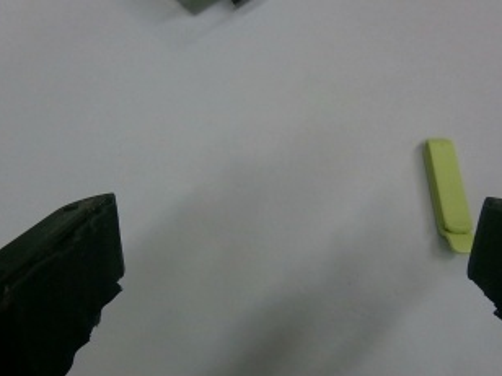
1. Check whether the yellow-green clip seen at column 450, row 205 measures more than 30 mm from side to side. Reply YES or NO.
NO
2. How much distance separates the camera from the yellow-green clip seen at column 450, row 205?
Somewhere near 7.1 in.
